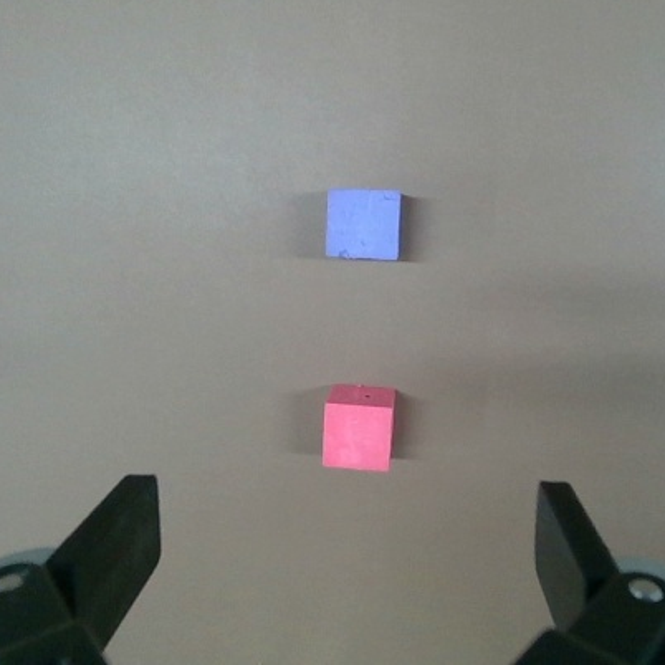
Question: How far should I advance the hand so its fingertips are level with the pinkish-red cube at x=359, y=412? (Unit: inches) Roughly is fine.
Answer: Still 16 inches.

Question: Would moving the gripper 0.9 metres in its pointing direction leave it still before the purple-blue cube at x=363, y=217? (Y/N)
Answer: N.

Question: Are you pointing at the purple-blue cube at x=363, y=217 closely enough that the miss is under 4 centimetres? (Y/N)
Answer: N.

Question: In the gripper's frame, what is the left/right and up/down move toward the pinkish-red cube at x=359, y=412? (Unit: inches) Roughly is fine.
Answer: You'd move 1 inch left and 4 inches down.

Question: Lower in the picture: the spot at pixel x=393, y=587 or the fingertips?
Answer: In the picture, the spot at pixel x=393, y=587 appears lower than the fingertips.

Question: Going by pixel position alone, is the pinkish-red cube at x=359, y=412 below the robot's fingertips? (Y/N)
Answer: N.

